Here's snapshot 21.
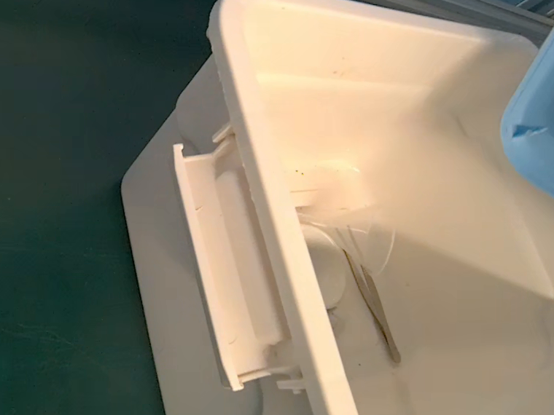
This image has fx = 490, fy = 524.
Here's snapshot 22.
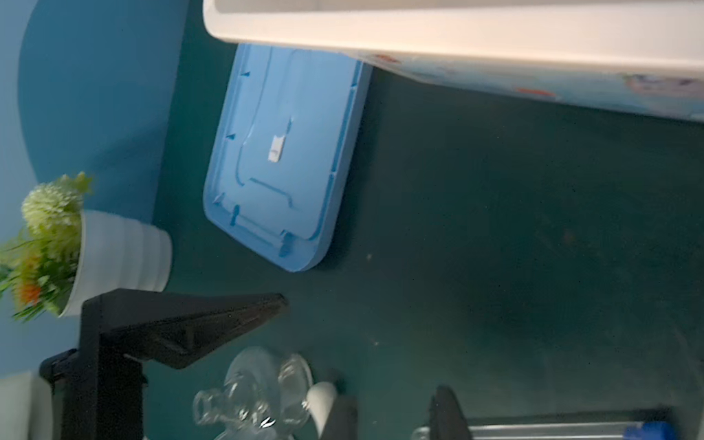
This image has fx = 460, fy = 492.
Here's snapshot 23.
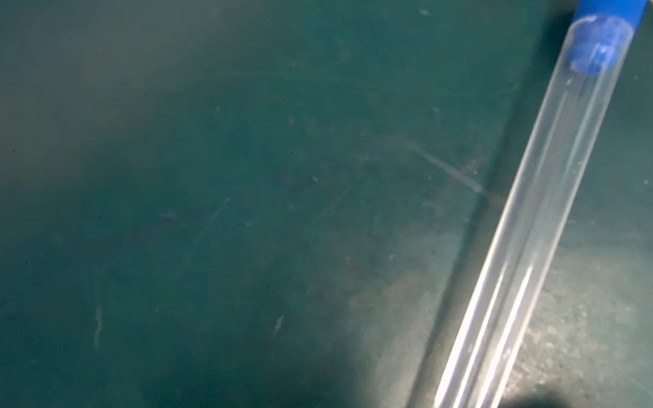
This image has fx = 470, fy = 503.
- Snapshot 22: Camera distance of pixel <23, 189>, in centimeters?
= 70.4
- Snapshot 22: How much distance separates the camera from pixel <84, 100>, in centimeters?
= 73.4
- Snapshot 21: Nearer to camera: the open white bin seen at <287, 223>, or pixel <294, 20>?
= open white bin seen at <287, 223>
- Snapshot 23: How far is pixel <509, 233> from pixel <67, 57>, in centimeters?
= 13.6
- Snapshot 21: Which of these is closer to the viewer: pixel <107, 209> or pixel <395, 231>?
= pixel <107, 209>
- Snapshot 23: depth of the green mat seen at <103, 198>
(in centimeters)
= 12.8
